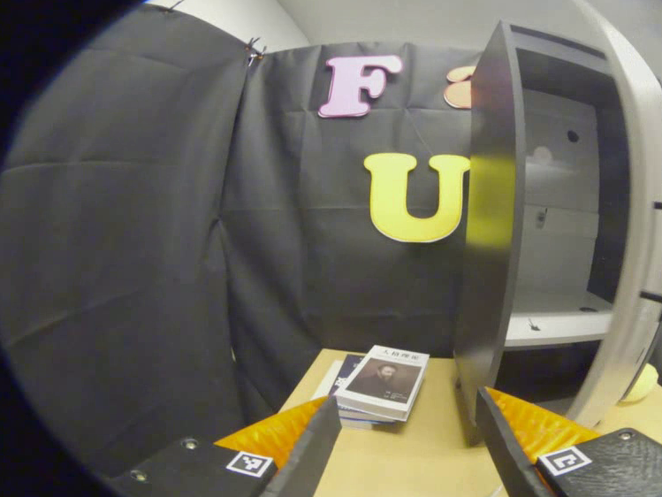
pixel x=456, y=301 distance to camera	81.8 cm
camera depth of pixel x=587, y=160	48.5 cm
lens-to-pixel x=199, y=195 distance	85.4 cm
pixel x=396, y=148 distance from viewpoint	84.7 cm
